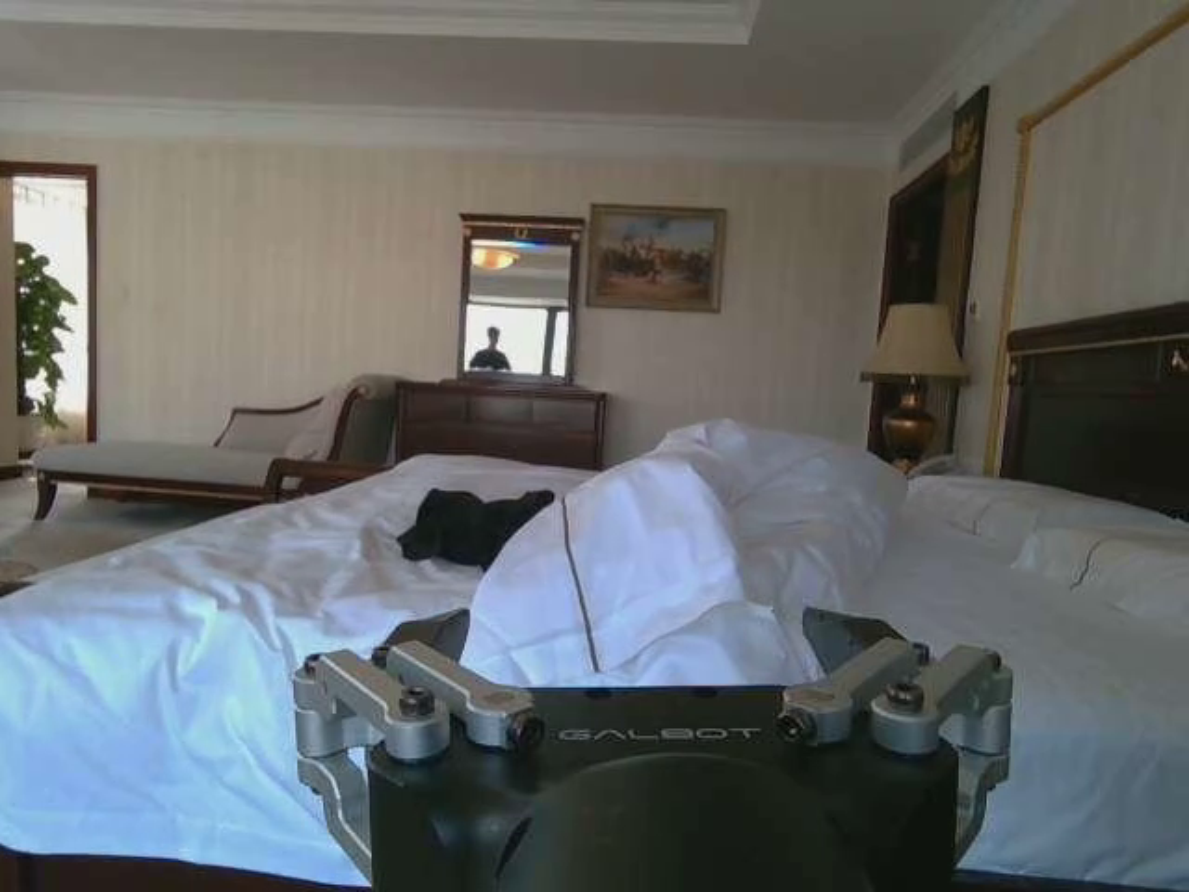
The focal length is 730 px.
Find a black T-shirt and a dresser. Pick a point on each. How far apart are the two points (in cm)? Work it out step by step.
Black T-shirt: pixel (489, 357), depth ≈ 434.3 cm
Dresser: pixel (526, 422), depth ≈ 391.5 cm
Offset across the image ≈ 48.3 cm
Depth offset = 434.3 - 391.5 = 42.8 cm
Distance = √(offset across the image² + depth offset²) = √(48.3² + 42.8²) = 64.5 cm
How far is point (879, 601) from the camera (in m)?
1.195
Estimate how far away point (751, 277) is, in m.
4.248
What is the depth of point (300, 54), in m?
3.584
